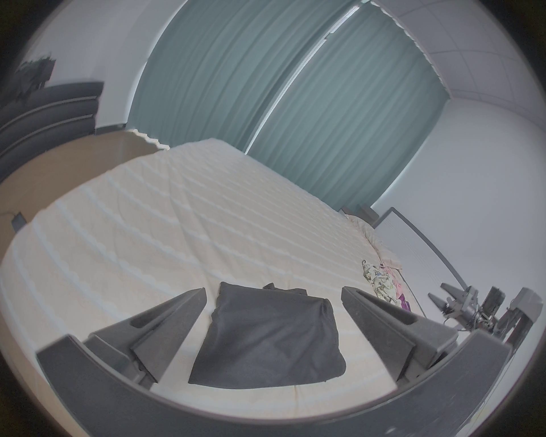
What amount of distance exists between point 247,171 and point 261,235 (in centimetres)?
55.2

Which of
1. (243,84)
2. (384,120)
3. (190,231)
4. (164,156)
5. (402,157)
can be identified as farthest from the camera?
(402,157)

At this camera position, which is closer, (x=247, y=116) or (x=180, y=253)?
(x=180, y=253)

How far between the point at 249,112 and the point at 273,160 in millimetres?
554

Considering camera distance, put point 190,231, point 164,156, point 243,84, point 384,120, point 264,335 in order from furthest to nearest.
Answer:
point 384,120 → point 243,84 → point 164,156 → point 190,231 → point 264,335

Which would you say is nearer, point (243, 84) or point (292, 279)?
point (292, 279)

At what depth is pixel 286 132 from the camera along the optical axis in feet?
4.49

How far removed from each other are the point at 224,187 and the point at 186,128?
1.31 m

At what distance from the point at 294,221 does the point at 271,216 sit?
14.4cm

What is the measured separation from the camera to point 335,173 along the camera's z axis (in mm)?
1623

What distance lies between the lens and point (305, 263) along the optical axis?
500 millimetres

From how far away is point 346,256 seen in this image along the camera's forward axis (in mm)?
746

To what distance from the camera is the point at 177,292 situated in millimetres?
213

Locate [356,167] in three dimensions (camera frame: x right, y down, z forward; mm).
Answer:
(1011, -609, 1572)

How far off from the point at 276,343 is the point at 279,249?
288 mm

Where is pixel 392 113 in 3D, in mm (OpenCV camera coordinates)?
(1372, -1203, 1165)

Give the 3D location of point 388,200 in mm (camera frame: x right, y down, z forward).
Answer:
(1570, -249, 1672)

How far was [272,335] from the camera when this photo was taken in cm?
22.7

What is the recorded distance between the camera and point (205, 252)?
31.2 cm

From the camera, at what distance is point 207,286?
256 millimetres

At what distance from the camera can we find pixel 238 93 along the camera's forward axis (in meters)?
1.15

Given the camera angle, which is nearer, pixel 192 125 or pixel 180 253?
pixel 180 253

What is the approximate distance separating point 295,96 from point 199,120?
98.6 cm
